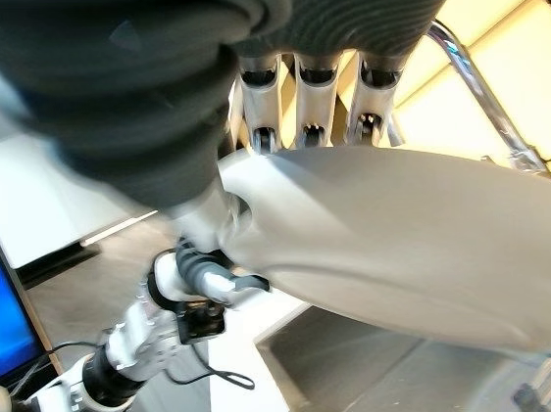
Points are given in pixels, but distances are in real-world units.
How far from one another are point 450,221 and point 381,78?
5.6 centimetres

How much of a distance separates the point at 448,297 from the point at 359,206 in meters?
0.058

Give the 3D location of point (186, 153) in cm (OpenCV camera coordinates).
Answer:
(-2.1, -1.2, 7.4)

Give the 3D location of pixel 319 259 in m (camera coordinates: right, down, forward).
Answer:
(0.018, 0.023, 0.129)

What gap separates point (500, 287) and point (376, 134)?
0.262ft

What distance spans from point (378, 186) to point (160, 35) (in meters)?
0.082

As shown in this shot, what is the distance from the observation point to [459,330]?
14.5 centimetres

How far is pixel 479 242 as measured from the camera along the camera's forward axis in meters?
0.113

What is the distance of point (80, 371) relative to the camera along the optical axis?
0.338 meters

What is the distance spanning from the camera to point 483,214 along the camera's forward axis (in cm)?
10.8

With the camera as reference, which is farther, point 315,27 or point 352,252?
point 352,252

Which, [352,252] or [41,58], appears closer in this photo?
[41,58]

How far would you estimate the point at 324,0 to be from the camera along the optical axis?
0.227 feet

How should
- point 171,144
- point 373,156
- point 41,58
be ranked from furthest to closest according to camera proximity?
point 373,156, point 171,144, point 41,58

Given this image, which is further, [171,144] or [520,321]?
[520,321]

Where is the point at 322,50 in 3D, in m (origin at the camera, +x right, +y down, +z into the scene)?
(0.013, -0.043, 0.087)

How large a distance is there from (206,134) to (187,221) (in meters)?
0.047

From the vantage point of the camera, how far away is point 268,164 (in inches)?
4.61

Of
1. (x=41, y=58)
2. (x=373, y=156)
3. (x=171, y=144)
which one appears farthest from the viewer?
(x=373, y=156)

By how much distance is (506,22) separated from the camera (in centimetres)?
54.8

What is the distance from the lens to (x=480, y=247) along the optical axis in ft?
0.374

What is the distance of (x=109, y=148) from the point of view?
0.211 ft

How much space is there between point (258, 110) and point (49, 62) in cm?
10.0
